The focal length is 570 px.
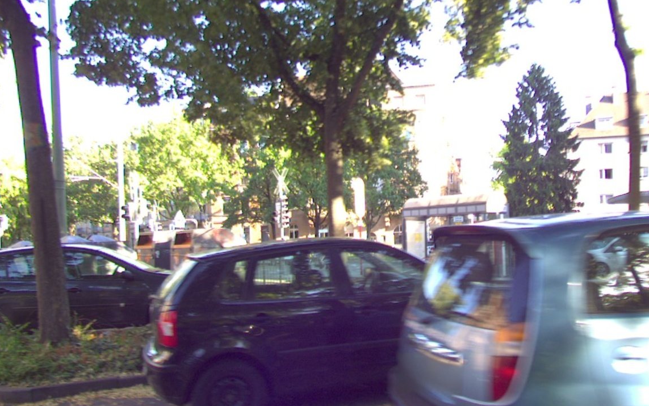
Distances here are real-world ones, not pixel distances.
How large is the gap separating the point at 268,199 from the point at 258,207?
14.6ft

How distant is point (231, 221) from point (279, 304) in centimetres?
5718

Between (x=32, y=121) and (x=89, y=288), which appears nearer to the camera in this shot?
(x=32, y=121)

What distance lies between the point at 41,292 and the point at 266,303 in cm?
540

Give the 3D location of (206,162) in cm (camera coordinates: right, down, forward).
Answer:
(-921, -306, 4634)

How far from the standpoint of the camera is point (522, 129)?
41.3 metres

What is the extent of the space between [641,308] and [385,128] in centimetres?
870

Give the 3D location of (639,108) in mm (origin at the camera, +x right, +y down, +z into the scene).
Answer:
(4085, -1198, 7080)

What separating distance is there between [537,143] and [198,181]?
25.1 m

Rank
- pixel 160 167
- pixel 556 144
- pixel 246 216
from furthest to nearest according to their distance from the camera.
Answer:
pixel 246 216, pixel 160 167, pixel 556 144

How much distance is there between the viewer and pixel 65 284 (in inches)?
283

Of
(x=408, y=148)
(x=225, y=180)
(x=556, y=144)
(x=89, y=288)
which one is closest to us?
(x=89, y=288)

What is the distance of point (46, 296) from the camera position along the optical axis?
338 inches

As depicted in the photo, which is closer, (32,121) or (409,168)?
(32,121)

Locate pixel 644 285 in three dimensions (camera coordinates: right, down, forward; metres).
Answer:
(1.64, 0.41, 2.74)

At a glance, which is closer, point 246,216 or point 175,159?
point 175,159

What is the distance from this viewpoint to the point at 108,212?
5046 cm

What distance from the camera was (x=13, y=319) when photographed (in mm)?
8493

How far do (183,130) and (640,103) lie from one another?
4051cm

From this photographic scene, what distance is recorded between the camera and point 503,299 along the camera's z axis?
297 cm

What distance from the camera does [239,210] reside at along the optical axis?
198 feet

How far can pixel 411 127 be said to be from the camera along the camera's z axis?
1103 cm

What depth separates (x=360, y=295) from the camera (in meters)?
4.71
